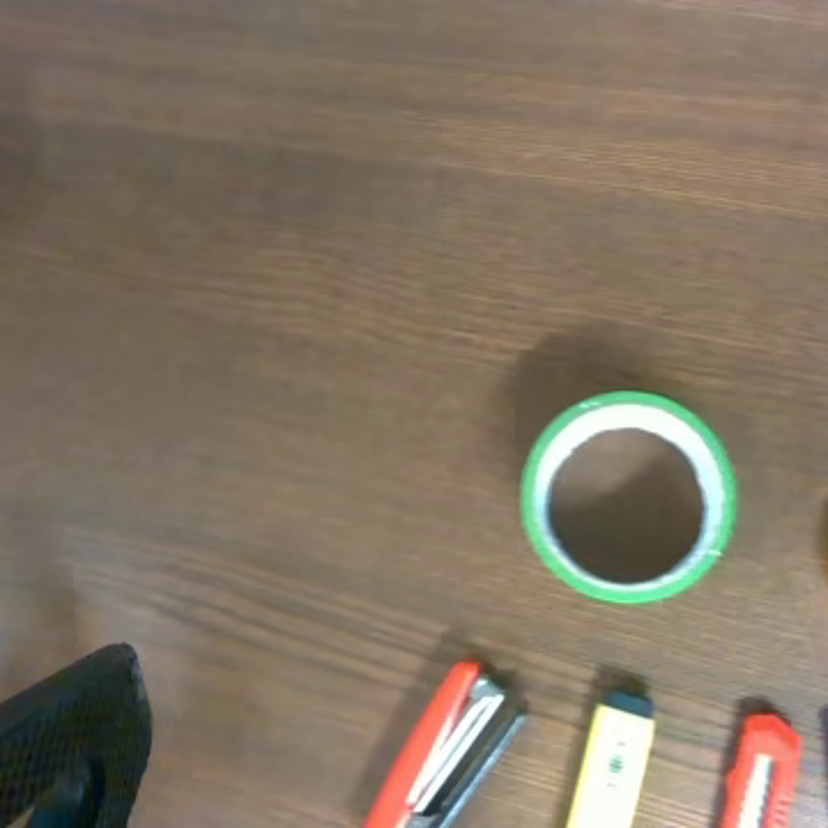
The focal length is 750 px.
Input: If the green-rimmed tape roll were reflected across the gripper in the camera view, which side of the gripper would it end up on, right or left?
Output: left
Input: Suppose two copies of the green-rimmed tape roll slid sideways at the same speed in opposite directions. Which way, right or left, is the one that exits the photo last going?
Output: left
